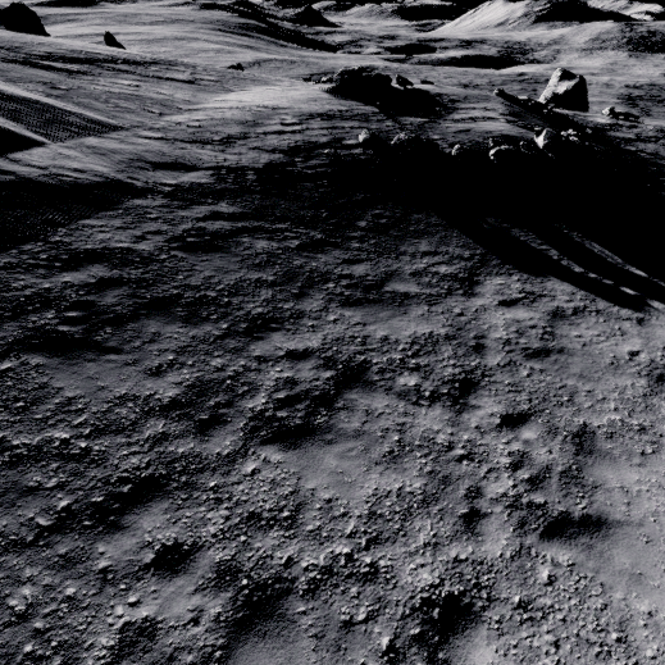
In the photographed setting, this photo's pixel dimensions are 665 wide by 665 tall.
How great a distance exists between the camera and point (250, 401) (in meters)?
6.82

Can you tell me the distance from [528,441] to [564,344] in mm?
3416

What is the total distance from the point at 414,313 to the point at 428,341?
101cm

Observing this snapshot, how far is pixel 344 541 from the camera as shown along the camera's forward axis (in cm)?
516

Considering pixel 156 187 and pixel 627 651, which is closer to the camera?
pixel 627 651

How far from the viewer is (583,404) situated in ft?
25.7

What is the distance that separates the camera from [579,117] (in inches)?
1094

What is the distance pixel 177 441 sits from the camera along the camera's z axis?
5.92 metres

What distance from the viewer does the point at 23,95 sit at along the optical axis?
15011mm

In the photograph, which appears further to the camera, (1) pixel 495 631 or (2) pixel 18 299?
(2) pixel 18 299

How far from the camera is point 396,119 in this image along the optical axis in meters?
18.8

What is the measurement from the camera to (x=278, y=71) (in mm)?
71520

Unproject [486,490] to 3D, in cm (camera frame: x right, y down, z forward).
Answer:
(232, 239, 613)

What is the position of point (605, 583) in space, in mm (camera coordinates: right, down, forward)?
(3493, 3228, 5174)

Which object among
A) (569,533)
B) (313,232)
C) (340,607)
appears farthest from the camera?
(313,232)

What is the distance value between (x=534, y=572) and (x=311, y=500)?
9.91 ft

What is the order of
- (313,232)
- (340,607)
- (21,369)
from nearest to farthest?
(340,607)
(21,369)
(313,232)

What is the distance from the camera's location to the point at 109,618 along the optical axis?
4111mm

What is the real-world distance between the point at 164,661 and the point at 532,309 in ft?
33.1

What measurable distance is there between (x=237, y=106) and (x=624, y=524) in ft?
67.7

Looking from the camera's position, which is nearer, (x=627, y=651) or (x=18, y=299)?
(x=627, y=651)

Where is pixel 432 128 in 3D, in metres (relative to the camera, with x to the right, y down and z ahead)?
(4.28, -8.71, 18.26)

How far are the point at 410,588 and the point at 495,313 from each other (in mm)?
7023
